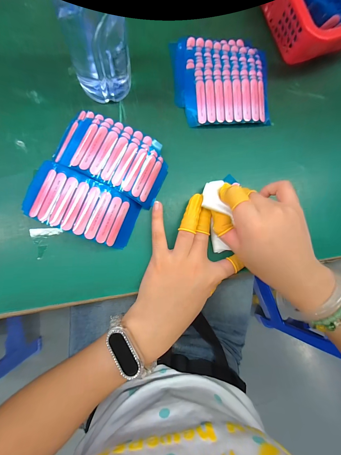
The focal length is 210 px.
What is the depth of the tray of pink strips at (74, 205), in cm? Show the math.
Endpoints: (30, 184), (132, 230)
Actual span ≈ 12.4 cm
Span in the image = √((132 − 30)² + (230 − 184)²) = 112 px
Distance = focal length × actual span ÷ span in the image = 210 × 12.4 ÷ 112 = 23.2 cm
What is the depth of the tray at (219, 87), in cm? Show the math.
Endpoints: (173, 82), (267, 82)
Actual span ≈ 12.2 cm
Span in the image = 267 − 173 = 94 px
Distance = focal length × actual span ÷ span in the image = 210 × 12.2 ÷ 94 = 27.3 cm
